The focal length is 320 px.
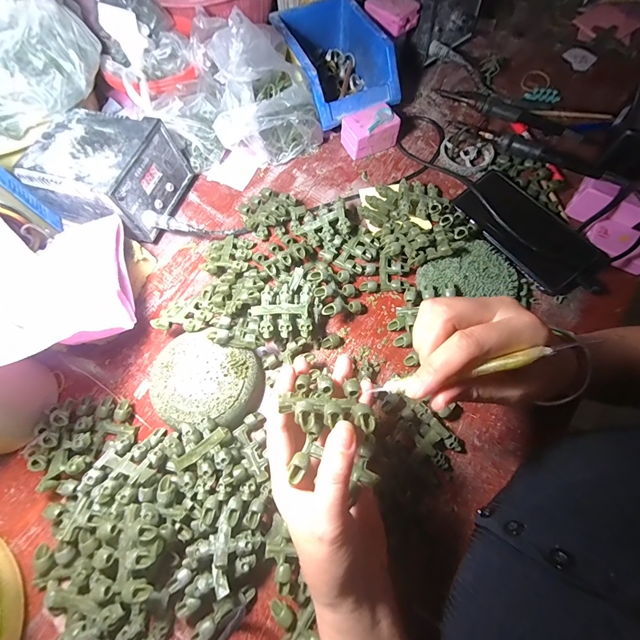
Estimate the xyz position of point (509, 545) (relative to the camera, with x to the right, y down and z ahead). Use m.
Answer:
(0.127, 0.151, 0.212)

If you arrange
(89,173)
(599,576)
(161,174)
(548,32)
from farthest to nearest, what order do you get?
1. (548,32)
2. (161,174)
3. (89,173)
4. (599,576)

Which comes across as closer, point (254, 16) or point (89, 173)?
point (89, 173)

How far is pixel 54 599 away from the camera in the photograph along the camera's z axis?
10.32 inches

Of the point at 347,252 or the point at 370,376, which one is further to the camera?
the point at 347,252

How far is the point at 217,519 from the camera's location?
0.275 metres

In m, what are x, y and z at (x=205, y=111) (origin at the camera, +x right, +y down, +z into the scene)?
(-0.144, -0.263, 0.400)

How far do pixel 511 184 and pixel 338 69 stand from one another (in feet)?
1.036

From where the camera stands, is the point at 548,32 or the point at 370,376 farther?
the point at 548,32

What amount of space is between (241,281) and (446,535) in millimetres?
326

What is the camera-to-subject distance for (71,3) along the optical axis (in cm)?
38.2

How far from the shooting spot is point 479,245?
1.207 ft

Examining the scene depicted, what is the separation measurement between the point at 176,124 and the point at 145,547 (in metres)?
0.451

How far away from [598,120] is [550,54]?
0.162 meters

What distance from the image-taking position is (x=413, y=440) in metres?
0.298

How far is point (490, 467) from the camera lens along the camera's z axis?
0.303 metres

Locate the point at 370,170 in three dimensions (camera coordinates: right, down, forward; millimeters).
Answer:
(70, -207, 441)

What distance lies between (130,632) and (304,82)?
0.581 m

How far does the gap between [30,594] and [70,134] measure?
1.503 ft

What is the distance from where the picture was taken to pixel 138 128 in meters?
0.351

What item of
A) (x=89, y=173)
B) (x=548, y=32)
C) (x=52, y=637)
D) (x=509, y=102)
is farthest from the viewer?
(x=548, y=32)

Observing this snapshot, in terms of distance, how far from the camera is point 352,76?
0.485 m

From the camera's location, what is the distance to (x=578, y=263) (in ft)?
1.175
